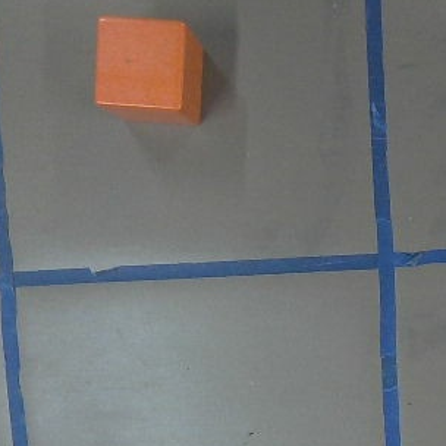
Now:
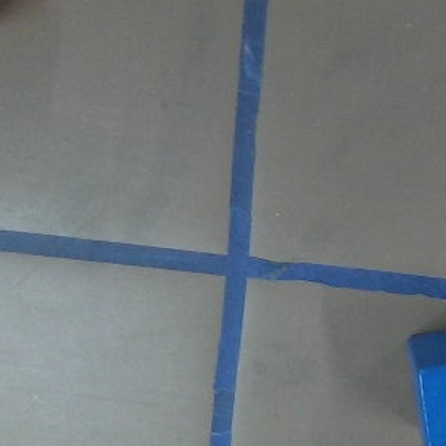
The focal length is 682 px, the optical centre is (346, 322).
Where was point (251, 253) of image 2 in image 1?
[394, 249]
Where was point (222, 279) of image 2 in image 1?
[376, 272]
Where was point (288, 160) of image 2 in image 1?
[412, 180]
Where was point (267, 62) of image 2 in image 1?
[389, 116]
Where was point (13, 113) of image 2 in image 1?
[221, 180]
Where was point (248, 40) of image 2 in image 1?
[374, 104]
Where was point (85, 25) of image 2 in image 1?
[264, 113]
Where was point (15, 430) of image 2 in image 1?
[238, 411]
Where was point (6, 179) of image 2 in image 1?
[219, 226]
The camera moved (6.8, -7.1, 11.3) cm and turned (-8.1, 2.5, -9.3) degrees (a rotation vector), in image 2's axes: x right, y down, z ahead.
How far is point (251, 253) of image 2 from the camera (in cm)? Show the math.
Same point in image 1: (394, 249)
Lens distortion: small
Corrected for the turn = (394, 249) rotated by (8.1, -2.5, 9.3) degrees = (384, 157)
Parallax in x = 384 - 251 = 133 px
Pixels from centre = 384 - 346 = 38 px
Depth = (focal length * move right - pixels from centre * move ahead) / parallax = (682 * 6.8 - 38 * 11.3) / 133 = (4637.6 - 429.4) / 133 = 4208.2 / 133 = 31.6 cm
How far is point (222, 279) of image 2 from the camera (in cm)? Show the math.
Same point in image 1: (376, 272)
Lens distortion: small
Corrected for the turn = (376, 272) rotated by (8.1, -2.5, 9.3) degrees = (362, 177)
Parallax in x = 362 - 222 = 140 px
Pixels from centre = 362 - 346 = 16 px
Depth = (focal length * move right - pixels from centre * move ahead) / parallax = (682 * 6.8 - 16 * 11.3) / 140 = (4637.6 - 180.8) / 140 = 4456.8 / 140 = 31.8 cm
